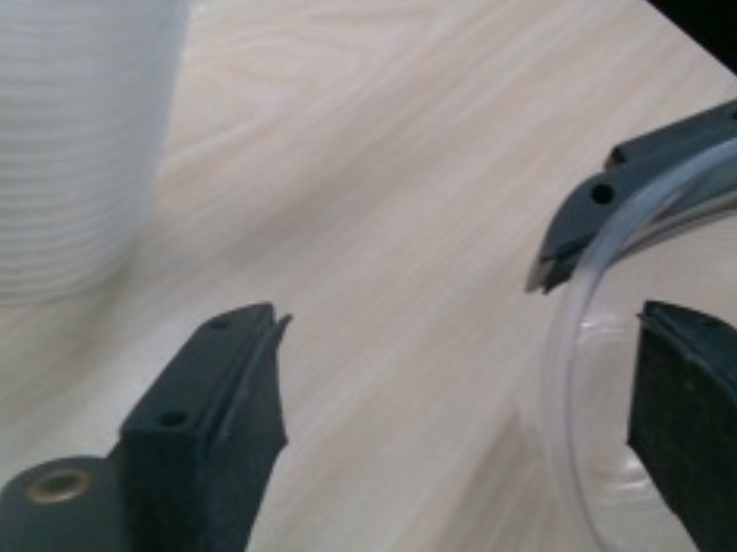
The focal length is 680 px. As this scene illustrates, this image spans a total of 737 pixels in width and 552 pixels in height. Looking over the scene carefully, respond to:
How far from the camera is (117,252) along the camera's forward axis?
0.175 metres

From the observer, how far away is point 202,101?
228mm

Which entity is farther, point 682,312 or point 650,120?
point 650,120

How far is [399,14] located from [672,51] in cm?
20.0

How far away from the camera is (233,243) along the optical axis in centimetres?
20.0

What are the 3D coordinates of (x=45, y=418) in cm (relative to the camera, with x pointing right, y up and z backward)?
(-7.1, -3.2, -15.2)

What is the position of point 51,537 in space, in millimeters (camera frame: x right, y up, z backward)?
(-28, -23, -60)

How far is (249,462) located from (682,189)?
6.7 centimetres

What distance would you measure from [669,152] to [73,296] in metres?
0.140

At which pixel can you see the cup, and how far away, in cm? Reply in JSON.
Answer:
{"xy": [732, 155], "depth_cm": 8.8}

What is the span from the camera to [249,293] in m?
0.192

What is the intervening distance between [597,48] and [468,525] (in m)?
0.291

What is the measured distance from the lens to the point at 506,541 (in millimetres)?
178

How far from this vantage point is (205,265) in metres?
0.192

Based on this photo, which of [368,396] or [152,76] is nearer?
[152,76]

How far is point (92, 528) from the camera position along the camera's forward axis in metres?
0.061

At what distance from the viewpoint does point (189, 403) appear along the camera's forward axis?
0.246 ft

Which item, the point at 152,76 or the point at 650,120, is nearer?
the point at 152,76
